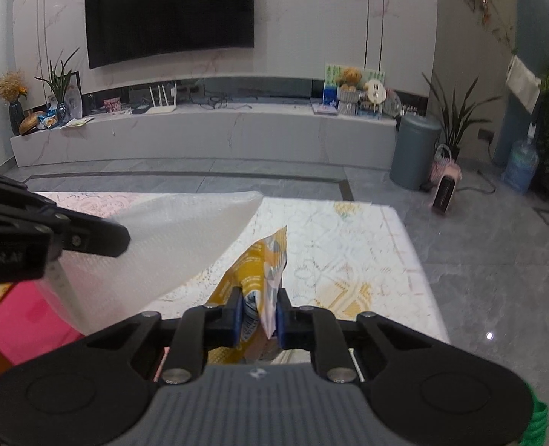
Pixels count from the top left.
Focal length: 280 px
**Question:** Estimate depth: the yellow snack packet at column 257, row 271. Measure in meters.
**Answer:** Roughly 0.128 m.

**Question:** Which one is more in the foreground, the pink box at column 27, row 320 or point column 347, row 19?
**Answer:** The pink box at column 27, row 320.

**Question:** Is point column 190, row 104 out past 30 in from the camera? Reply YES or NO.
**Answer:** YES.

